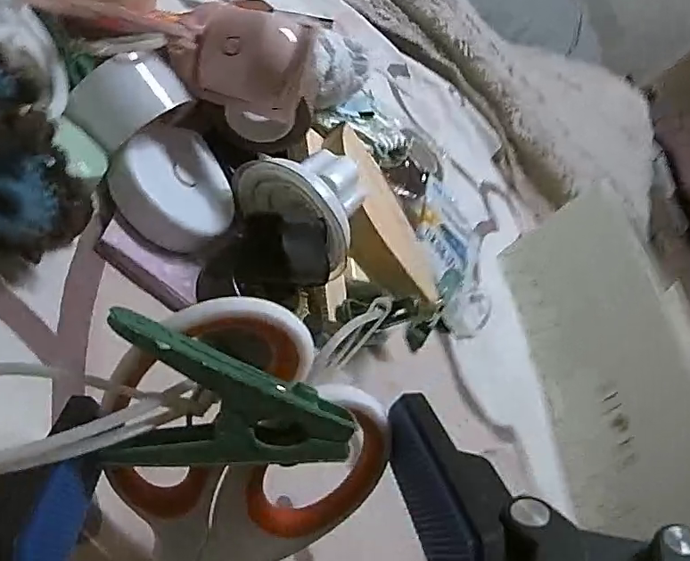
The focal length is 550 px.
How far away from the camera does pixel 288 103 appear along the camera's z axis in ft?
0.645

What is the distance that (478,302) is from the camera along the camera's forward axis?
0.397 meters

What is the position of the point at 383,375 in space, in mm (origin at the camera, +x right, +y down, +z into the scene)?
(20, 46, 265)

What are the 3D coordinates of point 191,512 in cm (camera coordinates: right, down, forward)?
(-3.1, 5.0, 10.7)

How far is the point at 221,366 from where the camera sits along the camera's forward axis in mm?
93

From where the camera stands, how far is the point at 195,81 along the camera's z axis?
7.56 inches

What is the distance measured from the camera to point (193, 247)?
0.650 ft

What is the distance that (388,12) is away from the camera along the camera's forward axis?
21.47 inches

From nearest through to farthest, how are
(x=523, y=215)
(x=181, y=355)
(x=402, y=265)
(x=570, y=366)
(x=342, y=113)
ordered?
(x=181, y=355) → (x=402, y=265) → (x=342, y=113) → (x=570, y=366) → (x=523, y=215)

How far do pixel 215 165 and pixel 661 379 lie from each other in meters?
0.311

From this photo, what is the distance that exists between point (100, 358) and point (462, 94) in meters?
0.525

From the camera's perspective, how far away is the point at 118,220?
0.182m

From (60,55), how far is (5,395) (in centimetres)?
13.3

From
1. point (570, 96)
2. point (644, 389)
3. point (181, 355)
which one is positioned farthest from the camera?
point (570, 96)

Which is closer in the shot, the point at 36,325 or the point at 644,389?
the point at 36,325

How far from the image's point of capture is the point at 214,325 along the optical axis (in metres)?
0.104

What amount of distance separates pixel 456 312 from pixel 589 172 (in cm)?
42.7

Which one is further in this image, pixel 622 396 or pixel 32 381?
pixel 622 396

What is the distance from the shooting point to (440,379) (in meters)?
0.305

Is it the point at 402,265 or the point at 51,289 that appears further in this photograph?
the point at 402,265

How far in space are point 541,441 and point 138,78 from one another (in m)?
0.347

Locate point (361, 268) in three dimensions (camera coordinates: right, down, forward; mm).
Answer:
(8, -6, 247)

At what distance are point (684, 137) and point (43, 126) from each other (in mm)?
1758
